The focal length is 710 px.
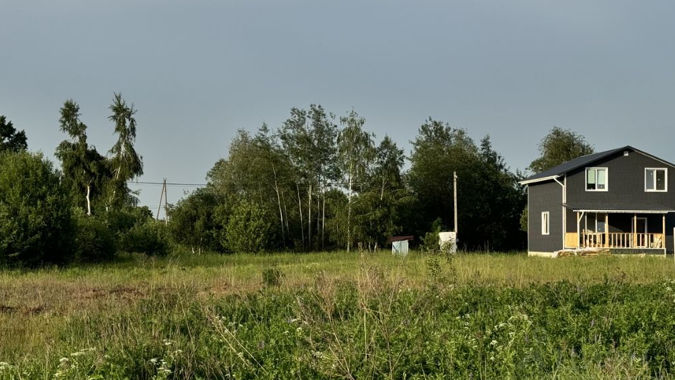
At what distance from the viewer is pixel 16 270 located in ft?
77.2

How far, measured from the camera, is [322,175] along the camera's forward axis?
48.8 m

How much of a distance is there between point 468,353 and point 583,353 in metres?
0.97

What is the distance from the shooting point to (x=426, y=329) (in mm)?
7349

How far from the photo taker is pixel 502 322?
7.41 metres

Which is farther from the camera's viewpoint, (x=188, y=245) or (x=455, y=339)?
(x=188, y=245)

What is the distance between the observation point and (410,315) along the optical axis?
306 inches

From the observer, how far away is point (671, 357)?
6.13 meters

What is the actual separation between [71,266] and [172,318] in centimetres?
1946

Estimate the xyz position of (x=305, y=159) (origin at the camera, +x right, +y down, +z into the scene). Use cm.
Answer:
(-220, -206, 4832)

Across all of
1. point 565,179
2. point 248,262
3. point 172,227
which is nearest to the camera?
point 248,262

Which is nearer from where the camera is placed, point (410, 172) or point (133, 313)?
point (133, 313)

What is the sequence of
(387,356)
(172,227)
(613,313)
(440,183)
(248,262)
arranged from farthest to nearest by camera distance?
(440,183), (172,227), (248,262), (613,313), (387,356)

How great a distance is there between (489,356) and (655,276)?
12.1 meters

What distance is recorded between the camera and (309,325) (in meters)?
5.41

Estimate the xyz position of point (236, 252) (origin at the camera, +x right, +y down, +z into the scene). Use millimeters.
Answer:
(-5935, 3653, 41378)

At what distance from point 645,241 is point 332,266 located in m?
20.9

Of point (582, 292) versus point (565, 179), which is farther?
point (565, 179)

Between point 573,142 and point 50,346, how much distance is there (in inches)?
2343

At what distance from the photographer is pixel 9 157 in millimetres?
28145

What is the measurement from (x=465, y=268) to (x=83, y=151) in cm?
3567

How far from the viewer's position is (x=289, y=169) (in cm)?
4855

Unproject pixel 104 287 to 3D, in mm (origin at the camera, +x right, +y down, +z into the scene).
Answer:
(-5028, 2101, 15187)
